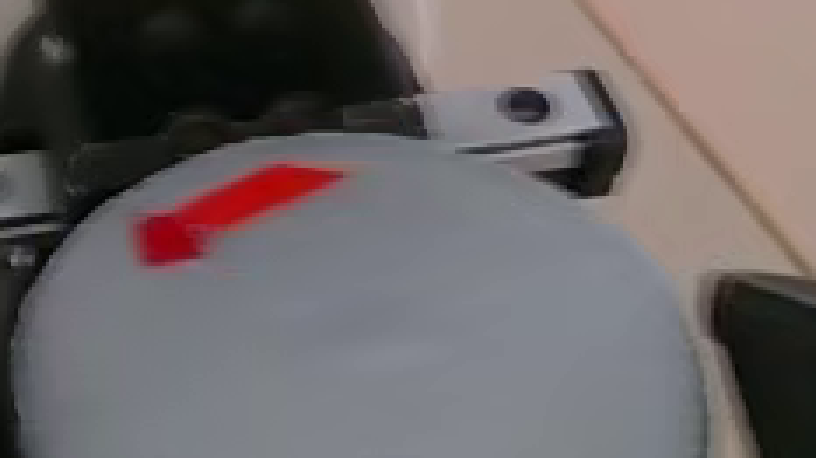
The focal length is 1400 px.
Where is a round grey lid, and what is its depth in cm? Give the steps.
Pixel: (369, 456)
Edges: (22, 440), (705, 440)
Size in pixels = 705 - 22 = 683 px
Physical size ≈ 4.5 cm
Distance from the camera = focal length × physical size / size in pixels = 1400 × 4.5 / 683 = 9.2 cm
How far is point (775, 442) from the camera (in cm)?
9.5
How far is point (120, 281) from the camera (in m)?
0.101
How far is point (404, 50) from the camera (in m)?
0.152
